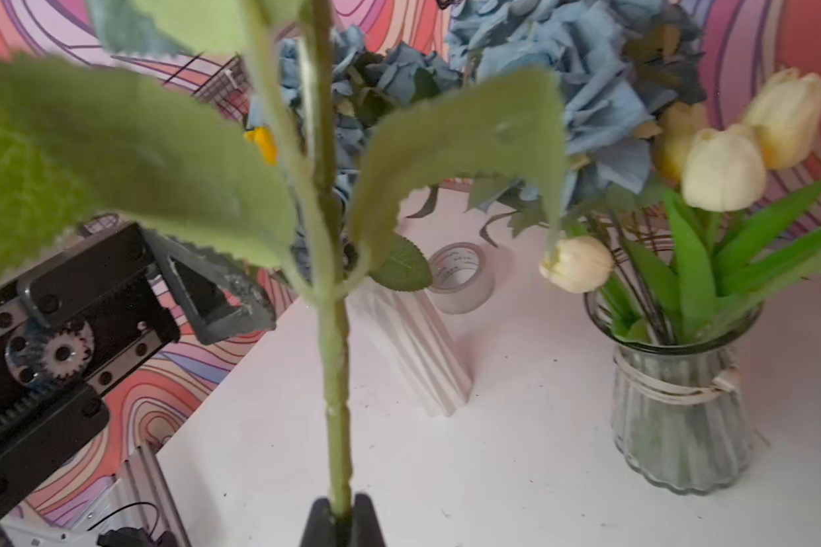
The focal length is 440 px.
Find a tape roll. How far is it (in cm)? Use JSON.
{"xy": [459, 290], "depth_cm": 64.0}
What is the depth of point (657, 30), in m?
0.251
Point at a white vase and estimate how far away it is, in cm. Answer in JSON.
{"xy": [397, 318], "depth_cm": 47.1}
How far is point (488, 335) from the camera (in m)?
0.616
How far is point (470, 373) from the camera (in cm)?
59.0
